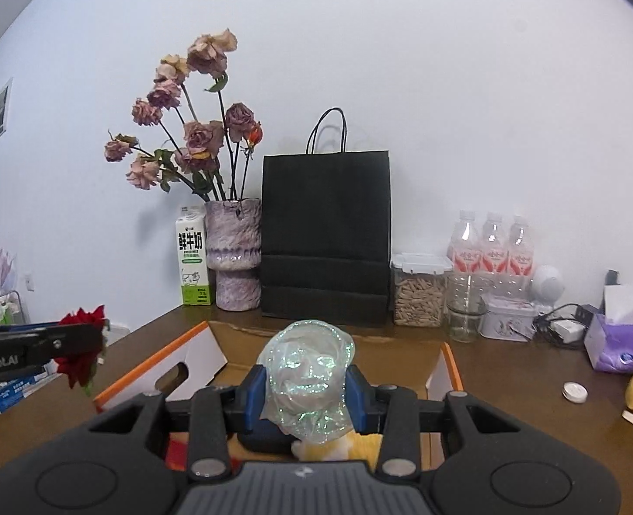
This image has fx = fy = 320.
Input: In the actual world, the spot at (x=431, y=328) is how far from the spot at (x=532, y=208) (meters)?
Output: I'd say 0.351 meters.
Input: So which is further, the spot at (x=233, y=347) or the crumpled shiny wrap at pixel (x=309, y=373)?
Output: I'd go with the spot at (x=233, y=347).
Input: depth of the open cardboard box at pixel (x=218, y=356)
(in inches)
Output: About 17.1 inches from the camera.
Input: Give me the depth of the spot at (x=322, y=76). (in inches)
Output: About 26.0 inches.
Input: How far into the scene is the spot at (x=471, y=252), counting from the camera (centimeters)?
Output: About 59.7 centimeters.
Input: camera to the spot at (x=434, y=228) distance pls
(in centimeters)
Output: About 65.9 centimeters from the camera.
